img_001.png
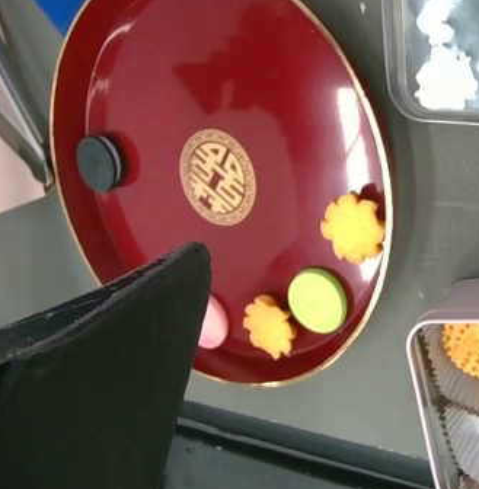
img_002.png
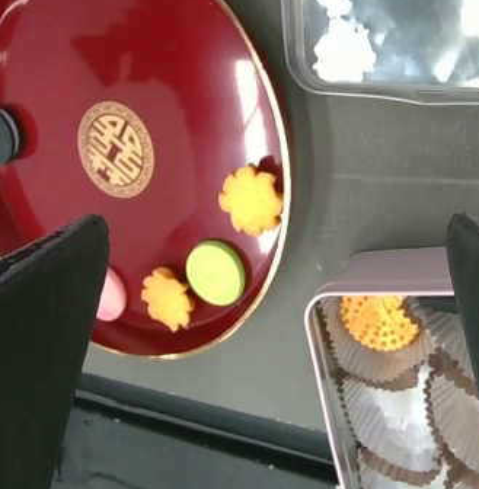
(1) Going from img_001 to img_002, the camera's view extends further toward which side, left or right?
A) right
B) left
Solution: A
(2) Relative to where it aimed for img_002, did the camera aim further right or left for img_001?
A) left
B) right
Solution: A
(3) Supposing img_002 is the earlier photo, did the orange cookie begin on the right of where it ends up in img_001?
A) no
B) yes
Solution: A
